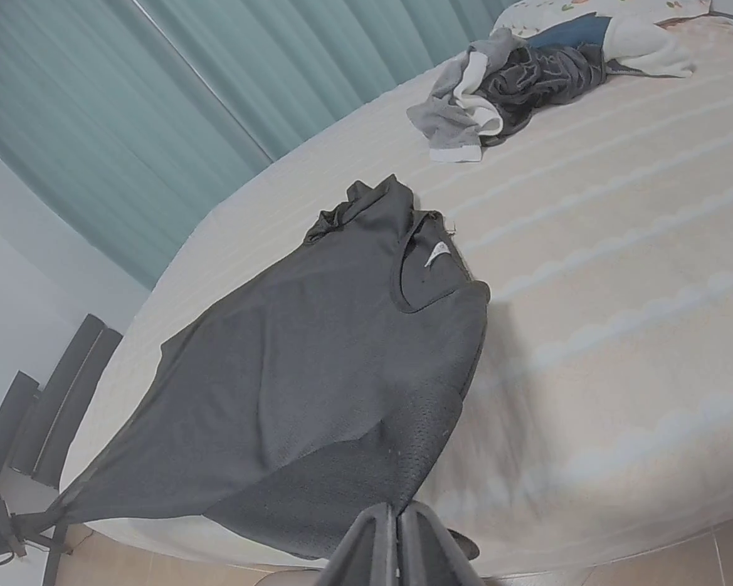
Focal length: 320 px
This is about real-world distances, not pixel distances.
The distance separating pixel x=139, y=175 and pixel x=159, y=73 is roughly 0.68 m.
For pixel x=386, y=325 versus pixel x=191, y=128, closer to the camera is pixel x=386, y=325.
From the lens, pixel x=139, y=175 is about 1.82 m away.
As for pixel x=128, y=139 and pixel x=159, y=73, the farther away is pixel x=128, y=139.
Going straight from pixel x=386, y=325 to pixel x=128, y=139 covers 2.21 m.
